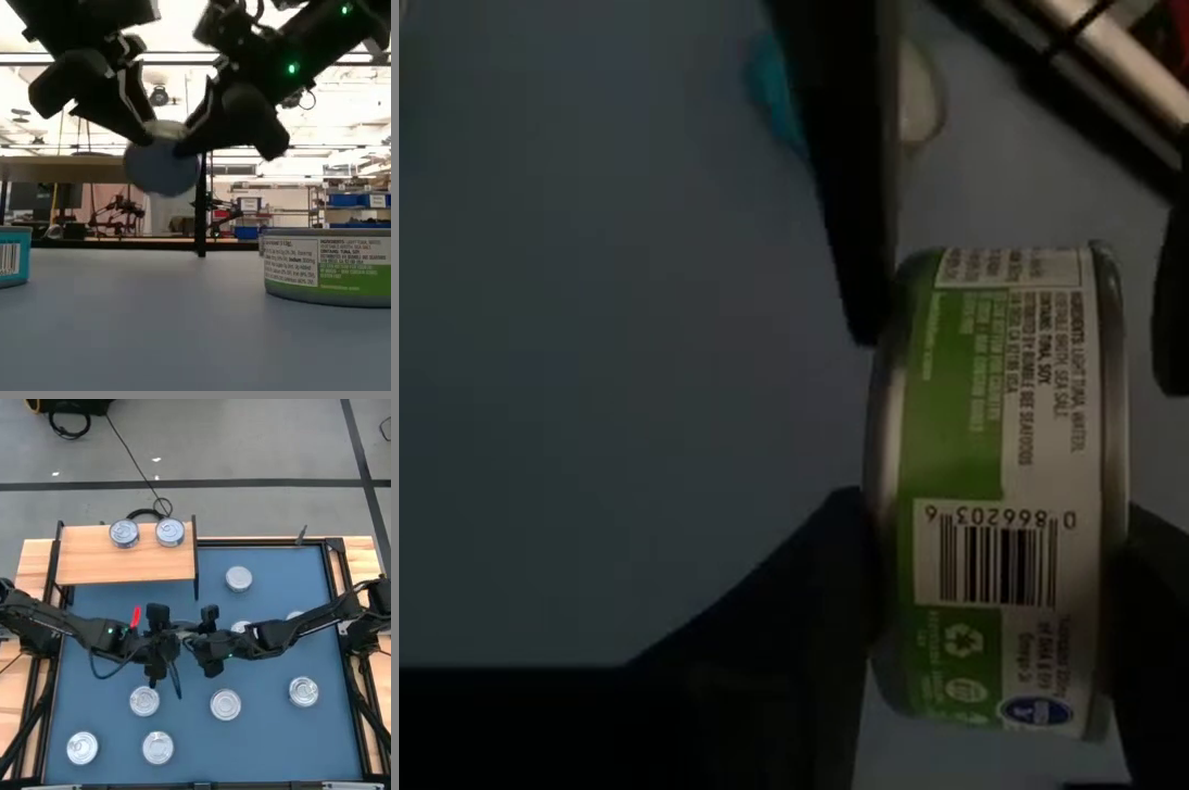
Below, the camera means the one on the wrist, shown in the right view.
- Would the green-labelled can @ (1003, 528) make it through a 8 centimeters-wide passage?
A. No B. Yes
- B
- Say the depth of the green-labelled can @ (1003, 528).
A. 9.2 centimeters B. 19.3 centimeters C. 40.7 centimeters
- A
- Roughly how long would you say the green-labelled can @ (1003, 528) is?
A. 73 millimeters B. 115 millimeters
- A
